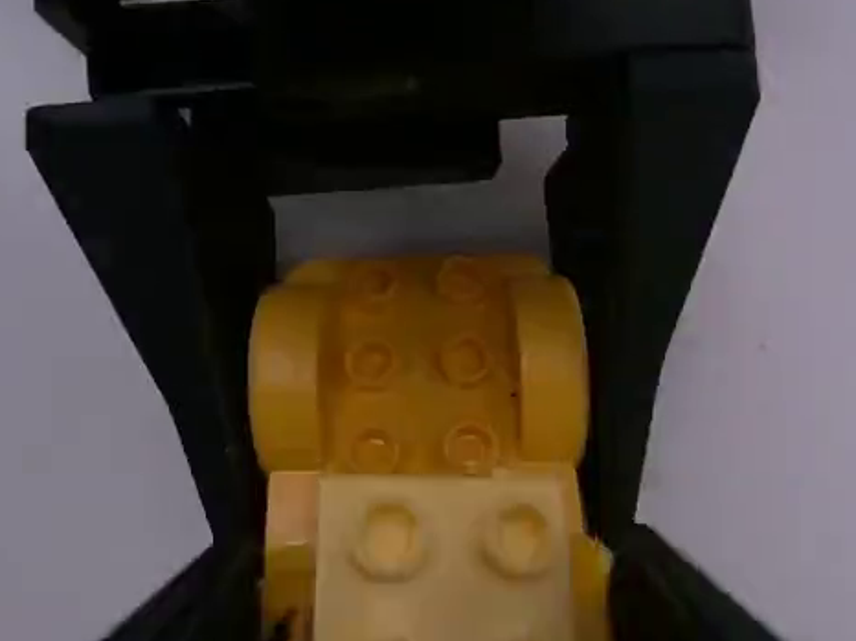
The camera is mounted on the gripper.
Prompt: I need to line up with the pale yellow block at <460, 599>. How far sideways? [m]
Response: 0.002 meters right

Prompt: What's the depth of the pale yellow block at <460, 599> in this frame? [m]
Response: 0.087 meters

